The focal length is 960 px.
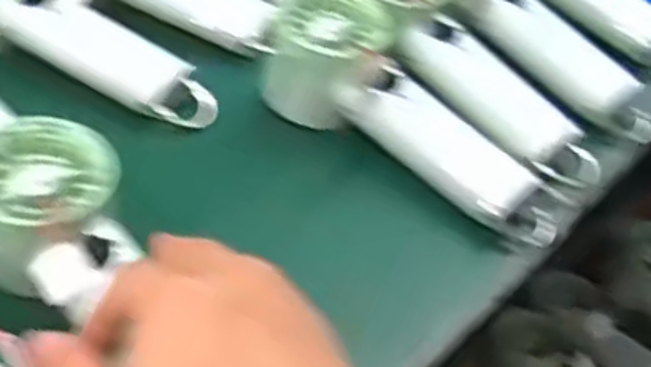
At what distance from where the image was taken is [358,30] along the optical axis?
0.55m

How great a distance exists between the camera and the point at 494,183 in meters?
0.53

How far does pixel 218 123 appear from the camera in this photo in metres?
0.56

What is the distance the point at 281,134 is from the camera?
559 millimetres

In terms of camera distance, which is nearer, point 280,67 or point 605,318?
point 280,67

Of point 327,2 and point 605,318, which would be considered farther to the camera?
point 605,318

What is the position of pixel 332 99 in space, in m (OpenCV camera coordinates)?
(0.004, -0.048, 0.543)

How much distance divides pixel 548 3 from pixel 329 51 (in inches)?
6.94

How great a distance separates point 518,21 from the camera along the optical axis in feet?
2.01

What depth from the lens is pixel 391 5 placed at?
57.5 centimetres

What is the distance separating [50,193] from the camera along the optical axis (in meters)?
0.45

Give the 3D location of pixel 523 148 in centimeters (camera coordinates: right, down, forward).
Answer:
(11.4, -2.0, 54.8)

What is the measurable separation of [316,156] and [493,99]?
0.358 ft

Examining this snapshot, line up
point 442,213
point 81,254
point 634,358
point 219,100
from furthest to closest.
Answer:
point 634,358 > point 219,100 > point 442,213 > point 81,254

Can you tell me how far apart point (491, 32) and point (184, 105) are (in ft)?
0.65

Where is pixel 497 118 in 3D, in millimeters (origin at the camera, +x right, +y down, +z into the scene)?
(100, -38, 552)

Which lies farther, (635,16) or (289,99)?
(635,16)

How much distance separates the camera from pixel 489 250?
0.51 m

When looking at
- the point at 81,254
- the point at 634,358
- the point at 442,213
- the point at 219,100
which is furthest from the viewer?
the point at 634,358

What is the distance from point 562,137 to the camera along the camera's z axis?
1.811 feet

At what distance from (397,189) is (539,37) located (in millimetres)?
157

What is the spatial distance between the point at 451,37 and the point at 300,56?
0.329ft

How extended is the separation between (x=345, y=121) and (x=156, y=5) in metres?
0.15
